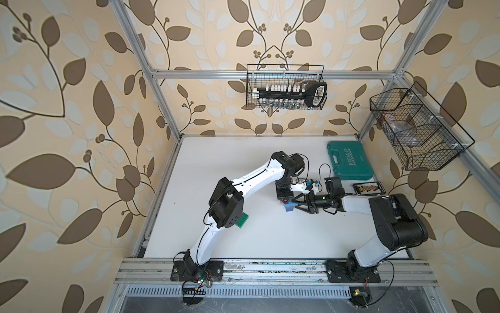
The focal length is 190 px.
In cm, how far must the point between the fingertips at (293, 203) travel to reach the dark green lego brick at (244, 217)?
23.7
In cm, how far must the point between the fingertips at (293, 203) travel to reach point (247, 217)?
22.6
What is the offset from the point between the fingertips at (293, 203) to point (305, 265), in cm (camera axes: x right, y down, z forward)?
2.6, 22.3, -10.5
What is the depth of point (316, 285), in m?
0.725
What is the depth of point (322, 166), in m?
0.871
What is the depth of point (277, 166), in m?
0.623
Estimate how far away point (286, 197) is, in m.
0.754
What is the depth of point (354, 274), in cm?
67.5
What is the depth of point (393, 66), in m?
0.917
